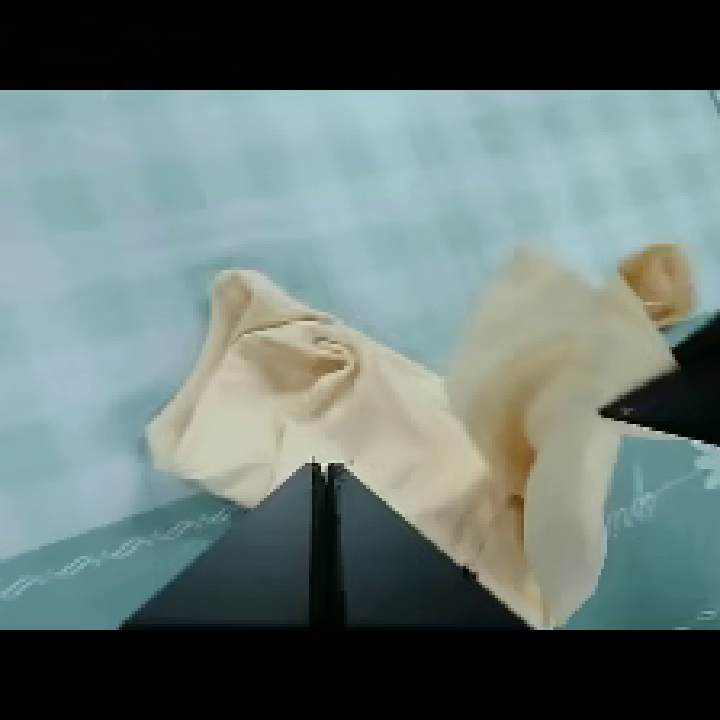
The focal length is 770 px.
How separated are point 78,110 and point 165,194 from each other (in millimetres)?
81

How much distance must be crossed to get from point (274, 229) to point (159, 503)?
0.220m

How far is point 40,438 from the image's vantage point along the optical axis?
0.491m

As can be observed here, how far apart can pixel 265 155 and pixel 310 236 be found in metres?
0.071

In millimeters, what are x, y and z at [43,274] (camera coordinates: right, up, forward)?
(-193, 65, 510)

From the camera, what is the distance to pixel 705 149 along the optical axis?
2.656 feet

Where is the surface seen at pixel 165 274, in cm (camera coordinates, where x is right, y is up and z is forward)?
(-12.0, 6.9, 54.5)

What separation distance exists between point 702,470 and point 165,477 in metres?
0.491

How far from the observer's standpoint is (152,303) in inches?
21.14

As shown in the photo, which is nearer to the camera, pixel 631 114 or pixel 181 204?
pixel 181 204

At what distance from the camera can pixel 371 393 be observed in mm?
593

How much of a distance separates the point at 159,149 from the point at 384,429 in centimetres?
26.5

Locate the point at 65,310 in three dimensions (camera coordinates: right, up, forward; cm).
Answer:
(-17.9, 4.1, 51.2)

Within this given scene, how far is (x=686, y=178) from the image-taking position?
0.788 metres

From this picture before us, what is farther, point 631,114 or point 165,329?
point 631,114

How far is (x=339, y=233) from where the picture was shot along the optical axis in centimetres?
60.9

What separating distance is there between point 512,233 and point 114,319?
35.5 centimetres

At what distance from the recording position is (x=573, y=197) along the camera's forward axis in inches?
28.28

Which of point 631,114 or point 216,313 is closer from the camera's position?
point 216,313

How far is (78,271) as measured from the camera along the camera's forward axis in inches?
20.46

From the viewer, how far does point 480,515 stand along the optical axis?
59.9cm
